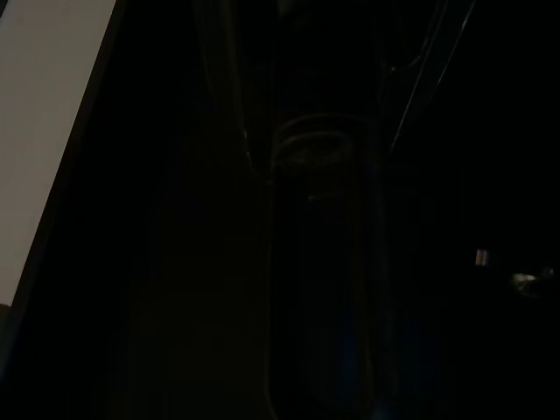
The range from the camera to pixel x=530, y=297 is 9.3 centimetres.
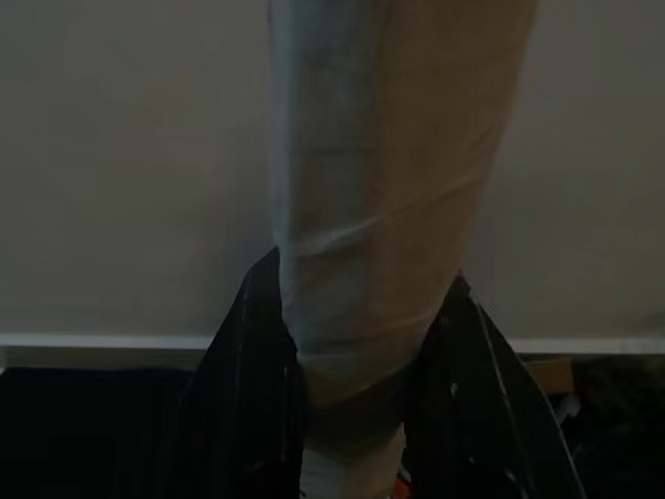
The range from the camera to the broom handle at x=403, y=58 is 5.5 centimetres.
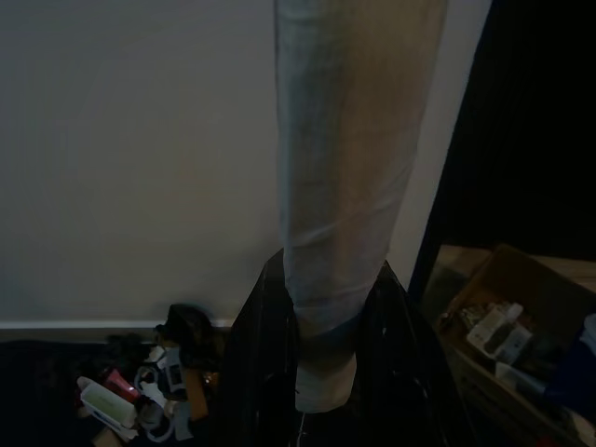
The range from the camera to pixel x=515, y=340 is 74.1 centimetres.
